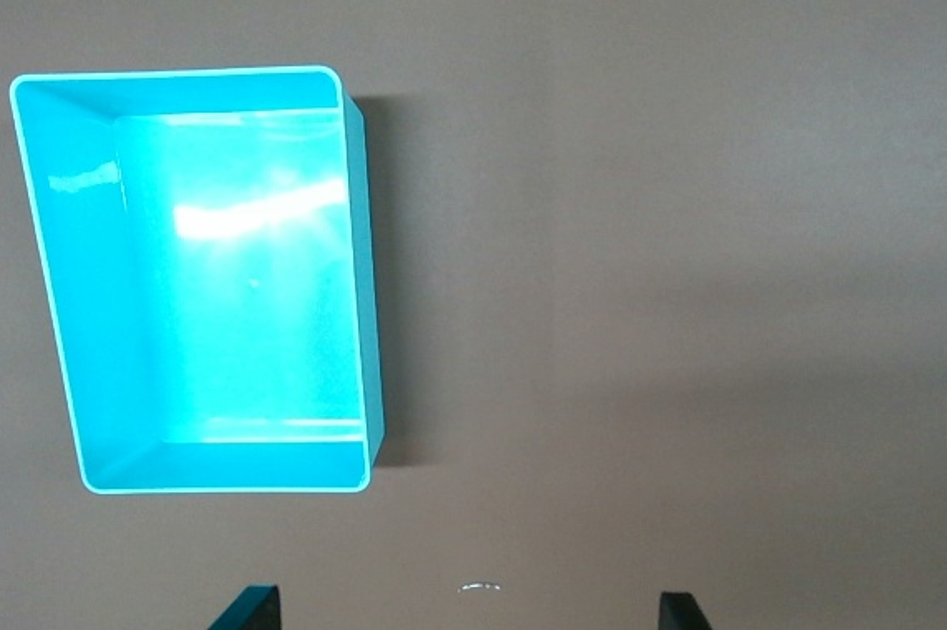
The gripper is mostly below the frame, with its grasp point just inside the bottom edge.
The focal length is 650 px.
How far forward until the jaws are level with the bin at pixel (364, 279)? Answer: Along the tool axis, the bin at pixel (364, 279) sits beyond the tool tip by 38.3 centimeters.
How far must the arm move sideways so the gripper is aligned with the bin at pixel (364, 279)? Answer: The left/right displacement of the bin at pixel (364, 279) relative to the tool tip is 11.3 centimeters left.
